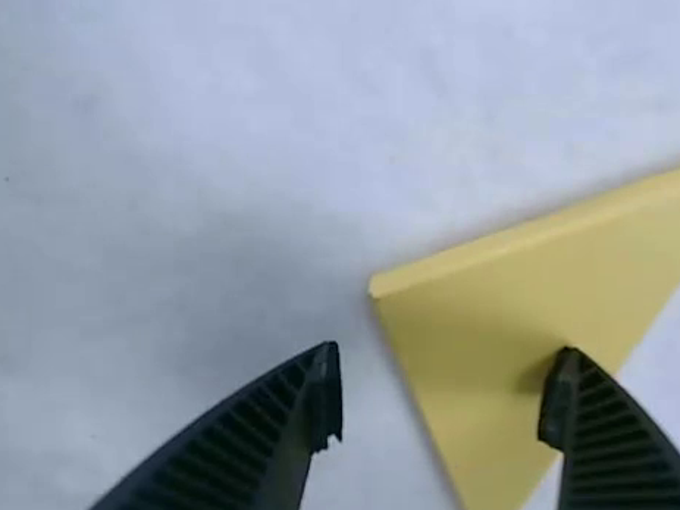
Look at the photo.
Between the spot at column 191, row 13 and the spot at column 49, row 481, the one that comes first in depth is the spot at column 191, row 13.
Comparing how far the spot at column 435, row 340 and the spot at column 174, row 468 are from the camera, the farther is the spot at column 435, row 340.
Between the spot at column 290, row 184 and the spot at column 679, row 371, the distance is 96 mm.
